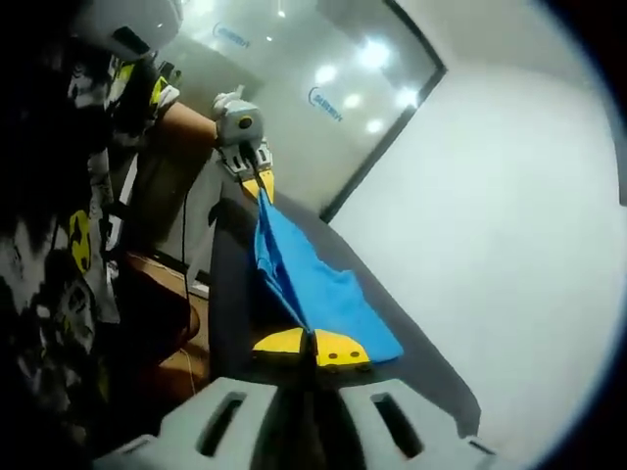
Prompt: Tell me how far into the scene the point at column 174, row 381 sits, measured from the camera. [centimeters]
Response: 51.2 centimeters.

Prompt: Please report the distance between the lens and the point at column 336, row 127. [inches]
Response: Depth: 41.3 inches.

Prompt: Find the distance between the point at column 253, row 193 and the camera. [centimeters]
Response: About 28.9 centimeters.

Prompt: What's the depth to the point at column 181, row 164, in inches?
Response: Around 34.4 inches.

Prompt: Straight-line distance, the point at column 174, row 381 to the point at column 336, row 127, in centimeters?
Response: Approximately 144.7 centimeters.

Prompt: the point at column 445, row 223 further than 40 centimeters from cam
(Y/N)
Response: Y

